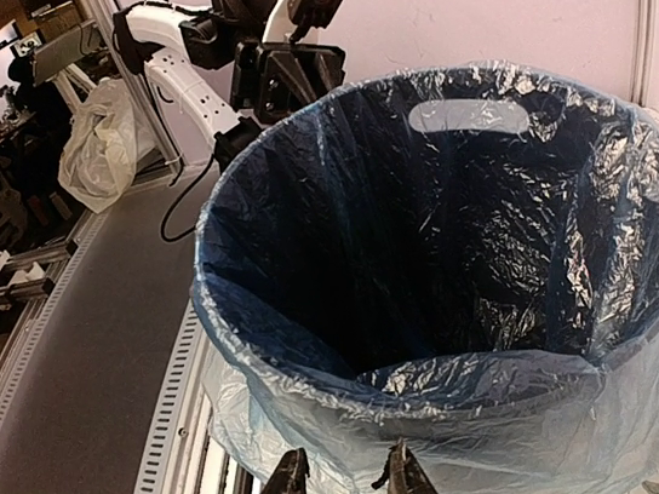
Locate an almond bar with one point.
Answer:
Not visible
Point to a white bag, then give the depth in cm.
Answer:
x=97, y=148, 83 cm
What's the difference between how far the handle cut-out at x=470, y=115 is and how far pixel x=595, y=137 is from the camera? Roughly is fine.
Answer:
6 cm
